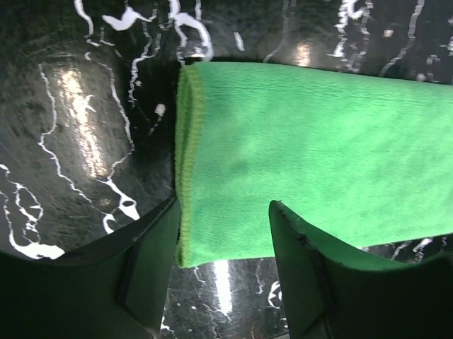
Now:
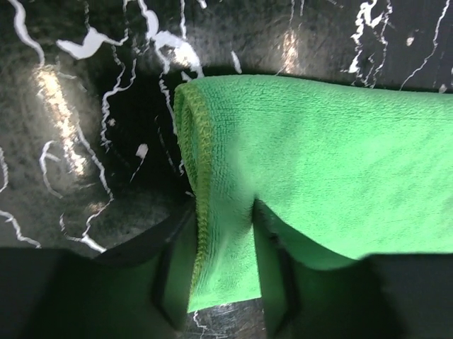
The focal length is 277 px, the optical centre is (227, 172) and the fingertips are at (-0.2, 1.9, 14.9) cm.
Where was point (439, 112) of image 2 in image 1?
[407, 95]
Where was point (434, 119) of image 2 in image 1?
[403, 100]
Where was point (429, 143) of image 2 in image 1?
[401, 122]
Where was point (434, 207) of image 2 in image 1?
[413, 187]
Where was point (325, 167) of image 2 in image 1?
[306, 138]
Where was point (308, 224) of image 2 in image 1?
[295, 191]
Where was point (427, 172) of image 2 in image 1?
[403, 151]
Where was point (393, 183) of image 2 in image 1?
[372, 160]
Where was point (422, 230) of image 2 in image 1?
[403, 208]
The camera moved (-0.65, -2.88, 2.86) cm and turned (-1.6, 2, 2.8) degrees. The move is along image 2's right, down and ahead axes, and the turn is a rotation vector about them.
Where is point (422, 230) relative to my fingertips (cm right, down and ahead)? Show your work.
Match in image 1: (403, 208)
Lens distortion: small
Corrected for the turn = (403, 208) rotated by (1.6, -2, -2.8) degrees = (391, 191)
Disparity in y = 191 − 230 = -39 px
Pixels from centre = 191 − 172 = 19 px
Depth = (focal length × move down − pixels from centre × move ahead) / disparity = (277 × (-2.88) − 19 × 2.86) / (-39) = (-797.76 − 54.34) / (-39) = -852.1 / (-39) = 21.8 cm
Right of the camera ≈ 15.6 cm
Down from the camera ≈ 4.7 cm
From the fingertips = (right, down, depth) − fingertips = (15.6, 4.7, 21.8) − (-0.2, 1.9, 14.9) = (15.8, 2.8, 6.9) cm
Would the fingertips close on that exact spot? no
